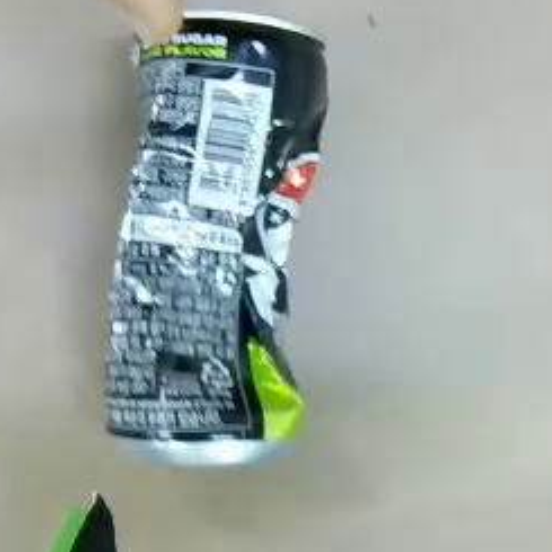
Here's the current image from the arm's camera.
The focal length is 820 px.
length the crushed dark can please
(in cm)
roughly 11.1 cm
